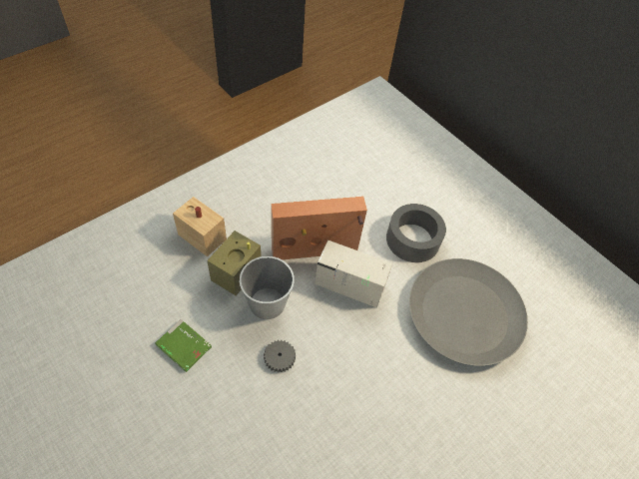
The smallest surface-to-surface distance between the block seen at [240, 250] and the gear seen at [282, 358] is 115 mm.
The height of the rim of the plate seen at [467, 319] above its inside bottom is 19 mm.
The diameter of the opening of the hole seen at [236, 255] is 29 mm.
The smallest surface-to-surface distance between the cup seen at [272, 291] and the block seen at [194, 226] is 107 mm.
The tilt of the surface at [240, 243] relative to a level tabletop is 2 degrees.
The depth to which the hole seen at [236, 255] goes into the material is 8 mm.
